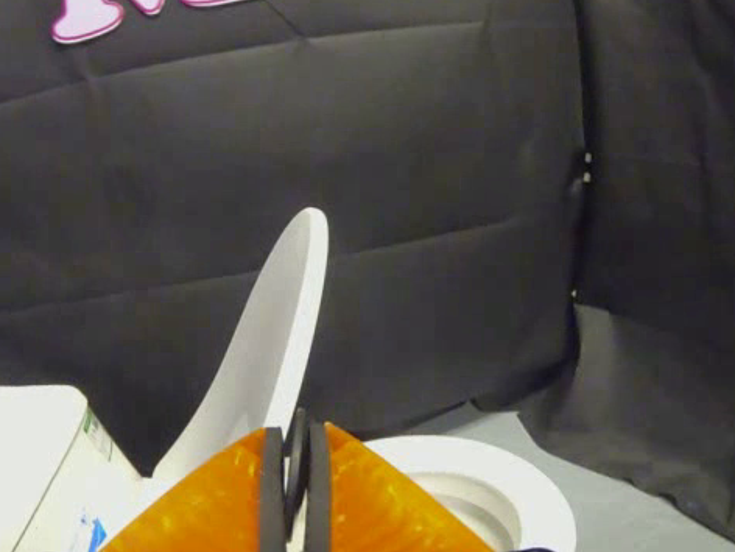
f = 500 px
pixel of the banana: Not in the image
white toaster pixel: No white toaster in this image
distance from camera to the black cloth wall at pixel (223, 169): 78.8 centimeters
